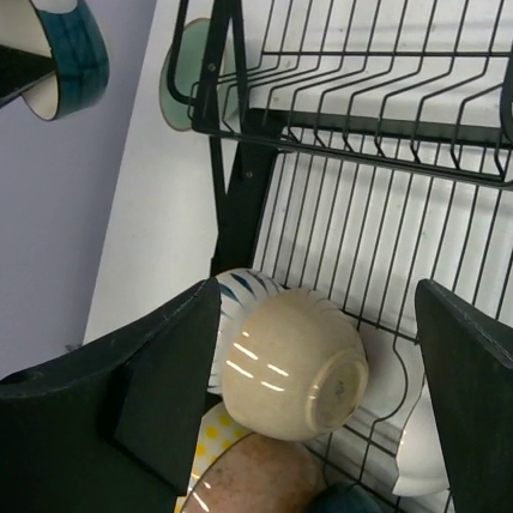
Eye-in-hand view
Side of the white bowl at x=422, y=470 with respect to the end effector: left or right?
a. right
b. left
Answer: a.
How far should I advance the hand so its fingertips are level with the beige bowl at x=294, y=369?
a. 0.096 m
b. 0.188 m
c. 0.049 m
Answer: c.
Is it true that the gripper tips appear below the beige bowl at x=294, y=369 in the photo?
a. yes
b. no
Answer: b.
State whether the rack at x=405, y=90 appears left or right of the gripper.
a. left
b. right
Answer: b.
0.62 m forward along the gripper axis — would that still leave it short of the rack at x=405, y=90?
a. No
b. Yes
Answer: a.
